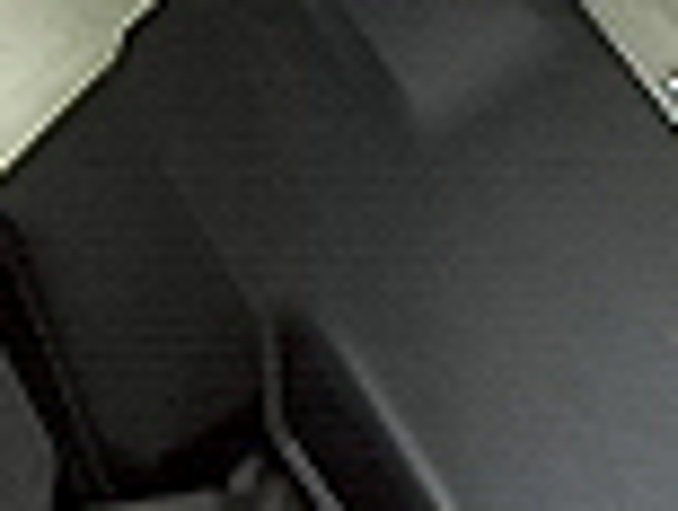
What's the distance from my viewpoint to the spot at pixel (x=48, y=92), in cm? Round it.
79 cm
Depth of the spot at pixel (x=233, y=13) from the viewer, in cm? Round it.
41 cm
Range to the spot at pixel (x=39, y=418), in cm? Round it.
52 cm
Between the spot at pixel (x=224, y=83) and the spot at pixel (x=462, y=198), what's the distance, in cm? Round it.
14 cm
